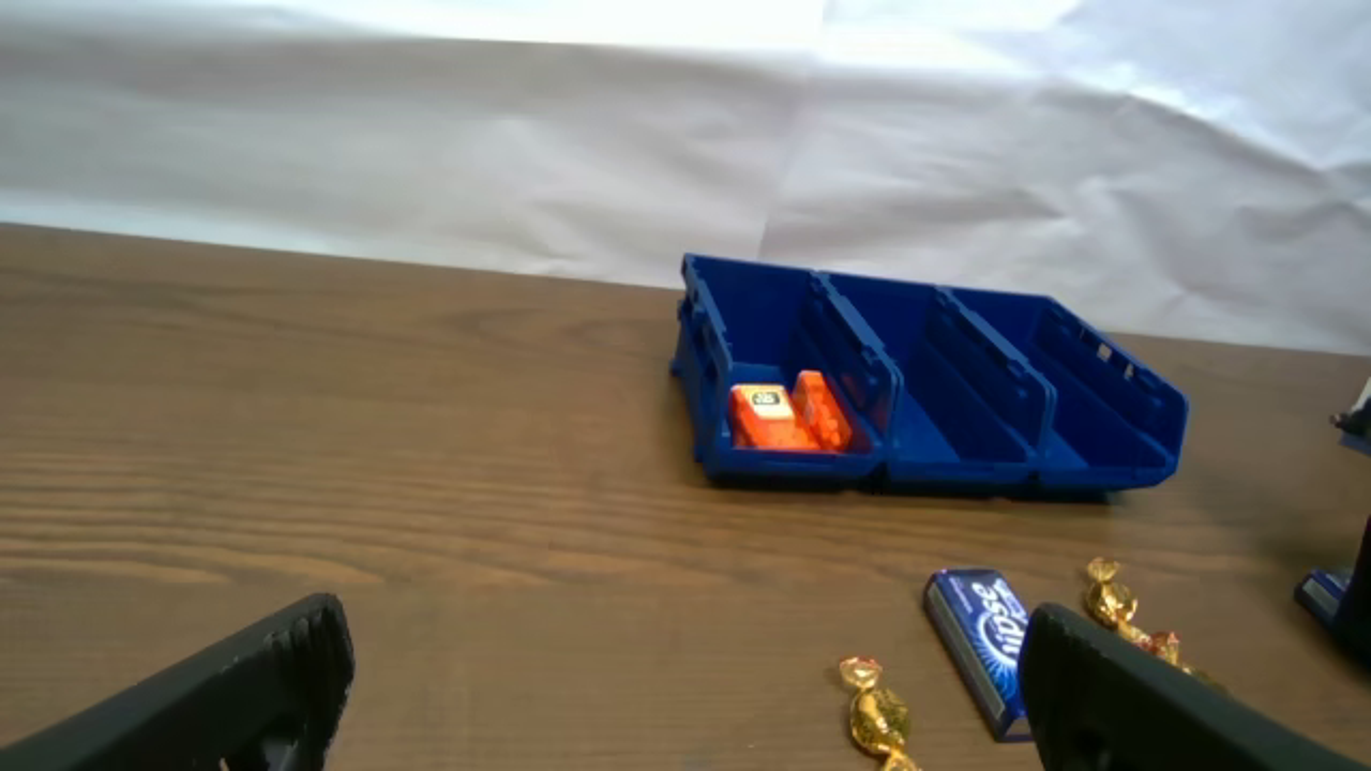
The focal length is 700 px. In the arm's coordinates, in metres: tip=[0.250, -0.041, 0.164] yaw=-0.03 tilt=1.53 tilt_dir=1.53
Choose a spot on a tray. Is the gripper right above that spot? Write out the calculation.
Tray: pixel (1007, 463)
Spot straight below the gripper: below the image
Offset right in the image ≈ 0.209 m
Offset up in the image ≈ 0.281 m
Image right, in the arm's axes = (cos(yaw), sin(yaw)) = (cos(-0.03), sin(-0.03)) = (1.000, -0.030)
Image up, in the arm's axes = (-sin(yaw), cos(yaw)) = (0.030, 1.000)
Move = offset right × image right + offset up × image up = 0.209 × (1.000, -0.030) + 0.281 × (0.030, 1.000) = (0.217, 0.275) m
Goal = tip + move = (0.250, -0.041) + (0.217, 0.275) = (0.467, 0.234) m
Length of the move = √(0.217² + 0.275²) = 0.350 m
Lined up (within 0.02 m)? 0.350 ≥ 0.02, so no
